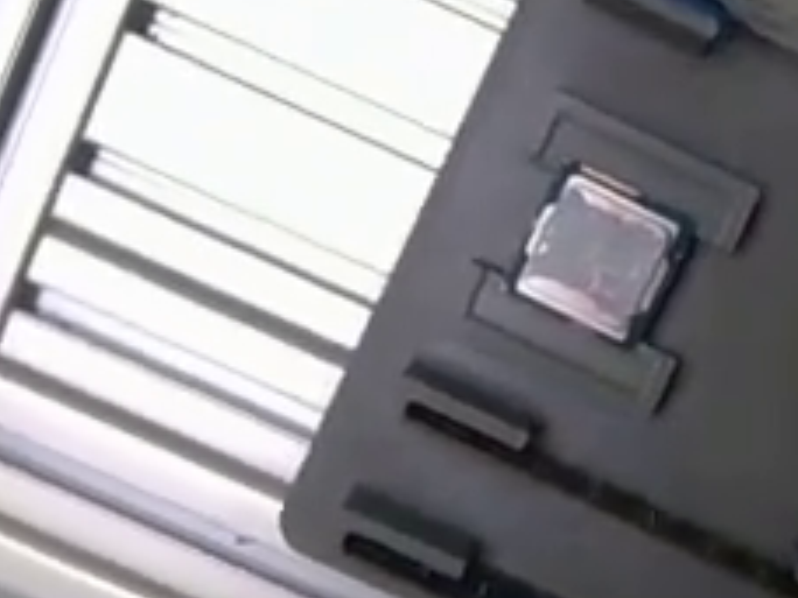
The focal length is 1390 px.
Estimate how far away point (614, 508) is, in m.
0.358
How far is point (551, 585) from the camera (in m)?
0.361
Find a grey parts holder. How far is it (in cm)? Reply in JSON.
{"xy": [656, 428], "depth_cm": 35.6}
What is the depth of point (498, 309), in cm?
34.5
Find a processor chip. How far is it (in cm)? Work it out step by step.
Location: (603, 253)
Edge pixels: (537, 225), (663, 287)
Apparent size = √((663 − 537)² + (287 − 225)²) = 140 px
True size ≈ 3.4 cm
Distance = focal length × true size / apparent size = 1390 × 3.4 / 140 = 33.8 cm
